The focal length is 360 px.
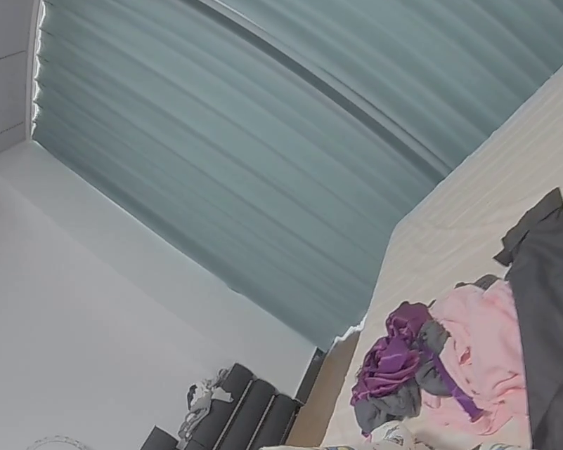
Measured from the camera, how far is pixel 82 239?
2.33 meters

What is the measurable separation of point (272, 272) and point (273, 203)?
20.38 inches

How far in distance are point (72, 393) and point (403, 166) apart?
7.703ft

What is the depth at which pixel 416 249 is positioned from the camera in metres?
1.12

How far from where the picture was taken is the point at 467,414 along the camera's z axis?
42.8cm

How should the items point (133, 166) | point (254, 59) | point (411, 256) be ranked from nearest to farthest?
point (411, 256) < point (254, 59) < point (133, 166)

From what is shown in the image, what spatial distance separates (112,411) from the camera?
79.20 inches

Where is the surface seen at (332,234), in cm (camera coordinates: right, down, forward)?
(29.0, 4.9, 208.2)

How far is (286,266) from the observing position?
233.8 cm

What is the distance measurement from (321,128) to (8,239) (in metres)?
2.42

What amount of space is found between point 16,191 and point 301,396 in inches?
98.53

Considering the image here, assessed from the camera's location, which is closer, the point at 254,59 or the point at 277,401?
the point at 254,59

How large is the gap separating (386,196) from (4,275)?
8.527ft

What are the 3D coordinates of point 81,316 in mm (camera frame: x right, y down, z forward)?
(-1408, 600, 2307)

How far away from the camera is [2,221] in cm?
247.4

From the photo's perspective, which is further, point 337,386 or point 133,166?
point 133,166

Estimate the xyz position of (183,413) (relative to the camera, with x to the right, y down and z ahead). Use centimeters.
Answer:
(-67.9, 125.6, 221.0)

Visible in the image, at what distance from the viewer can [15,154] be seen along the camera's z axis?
249.2 centimetres

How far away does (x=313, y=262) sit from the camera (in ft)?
7.37

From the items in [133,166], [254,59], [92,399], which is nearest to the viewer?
[254,59]

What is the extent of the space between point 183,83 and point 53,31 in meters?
1.07

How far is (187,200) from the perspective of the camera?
7.757 ft

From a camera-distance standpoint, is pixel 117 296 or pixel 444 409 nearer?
pixel 444 409
